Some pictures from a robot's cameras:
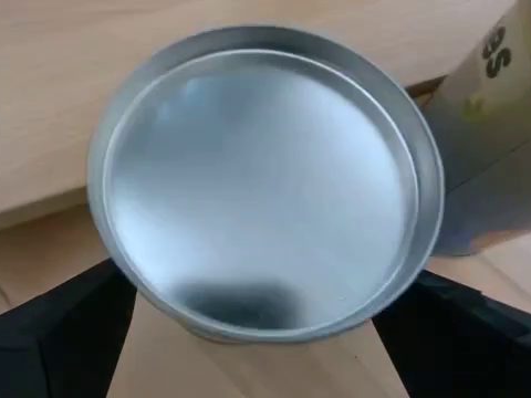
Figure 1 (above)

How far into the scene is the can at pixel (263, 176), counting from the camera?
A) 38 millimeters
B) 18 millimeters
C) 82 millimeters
C)
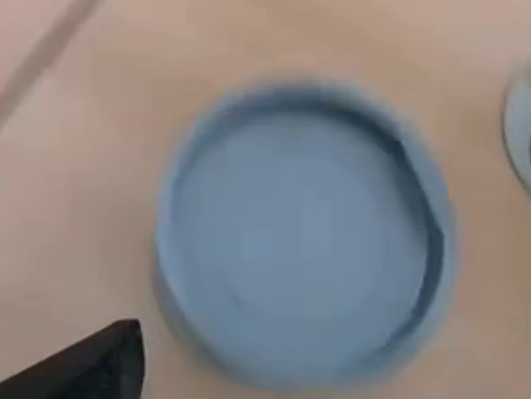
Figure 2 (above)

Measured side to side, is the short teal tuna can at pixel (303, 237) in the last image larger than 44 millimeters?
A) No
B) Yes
B)
